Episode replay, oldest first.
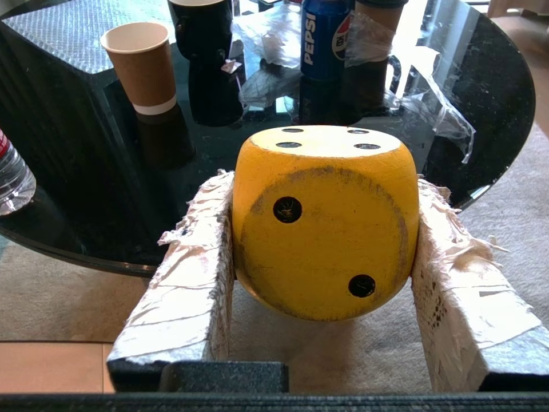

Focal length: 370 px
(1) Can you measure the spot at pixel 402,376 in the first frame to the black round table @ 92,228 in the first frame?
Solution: 0.587m
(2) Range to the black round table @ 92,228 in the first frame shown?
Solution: 0.374m
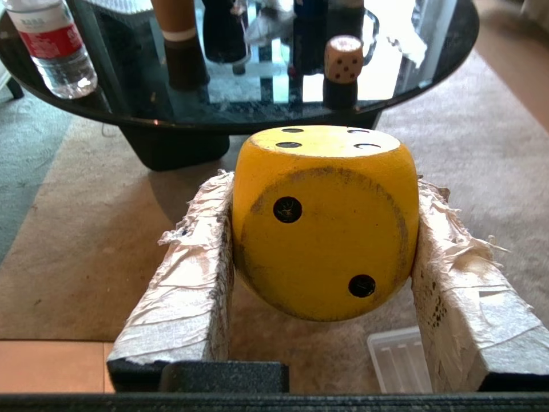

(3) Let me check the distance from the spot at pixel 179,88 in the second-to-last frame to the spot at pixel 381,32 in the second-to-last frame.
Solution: 0.305m
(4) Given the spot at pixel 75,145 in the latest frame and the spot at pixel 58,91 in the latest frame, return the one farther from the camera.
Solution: The spot at pixel 75,145 in the latest frame
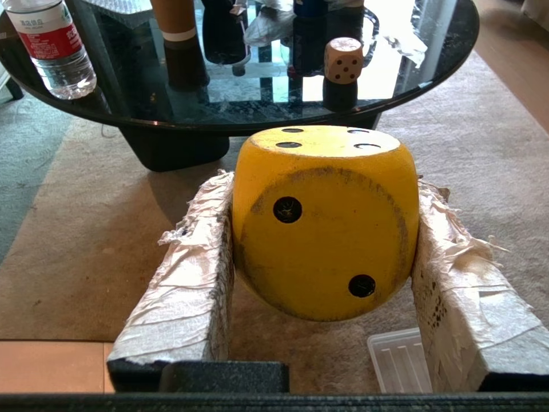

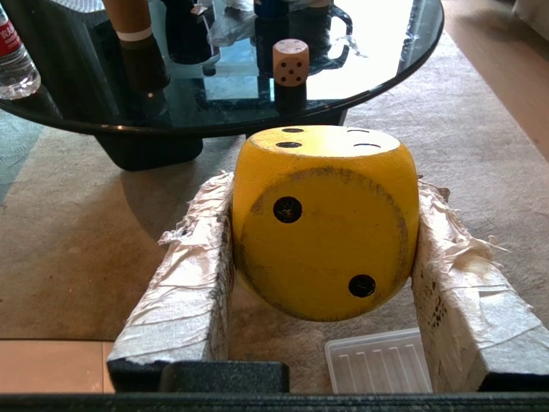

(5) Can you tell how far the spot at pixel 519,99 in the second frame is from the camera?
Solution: 1.247m
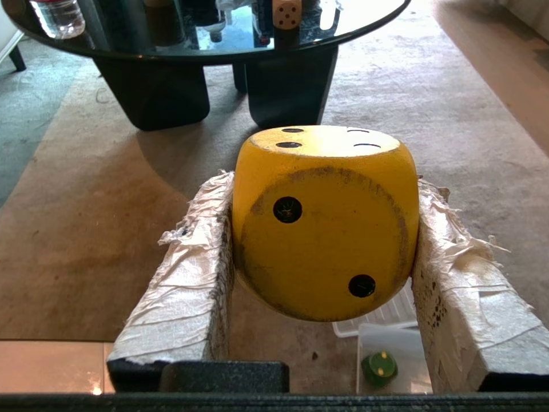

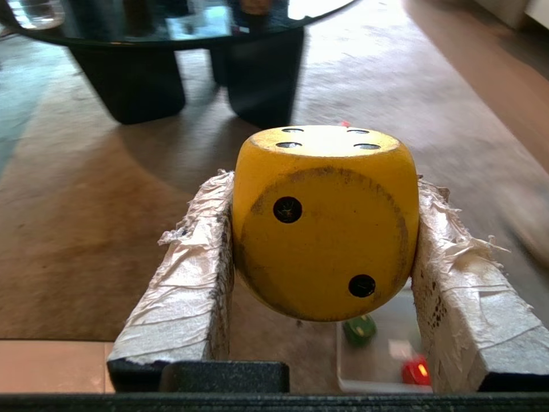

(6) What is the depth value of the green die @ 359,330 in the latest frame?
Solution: 0.695m
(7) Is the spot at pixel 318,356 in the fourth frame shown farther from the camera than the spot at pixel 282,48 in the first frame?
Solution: Yes
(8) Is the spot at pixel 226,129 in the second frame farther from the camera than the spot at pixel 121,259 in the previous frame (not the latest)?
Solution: No
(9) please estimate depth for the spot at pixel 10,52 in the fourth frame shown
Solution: 0.485m
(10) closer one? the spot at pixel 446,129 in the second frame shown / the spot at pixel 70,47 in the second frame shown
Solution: The spot at pixel 70,47 in the second frame shown
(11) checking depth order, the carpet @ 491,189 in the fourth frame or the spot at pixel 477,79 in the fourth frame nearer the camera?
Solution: The carpet @ 491,189 in the fourth frame
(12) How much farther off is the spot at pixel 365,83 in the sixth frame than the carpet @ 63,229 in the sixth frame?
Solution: 0.392m
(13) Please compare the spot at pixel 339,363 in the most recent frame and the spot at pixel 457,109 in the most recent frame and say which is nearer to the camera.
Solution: The spot at pixel 339,363 in the most recent frame
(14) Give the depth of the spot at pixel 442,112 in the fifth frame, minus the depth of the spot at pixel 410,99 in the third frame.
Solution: 0.665m
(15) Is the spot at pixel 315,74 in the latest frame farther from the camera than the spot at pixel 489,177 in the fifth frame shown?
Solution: Yes
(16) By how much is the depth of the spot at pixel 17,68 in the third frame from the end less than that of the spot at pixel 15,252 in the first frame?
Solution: 0.379m
